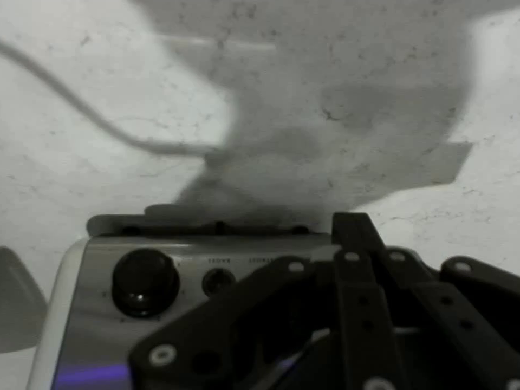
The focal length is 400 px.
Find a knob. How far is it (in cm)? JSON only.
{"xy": [145, 281], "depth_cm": 16.4}
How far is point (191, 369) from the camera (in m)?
0.09
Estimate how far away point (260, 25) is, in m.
0.14
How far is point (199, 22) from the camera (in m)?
0.14
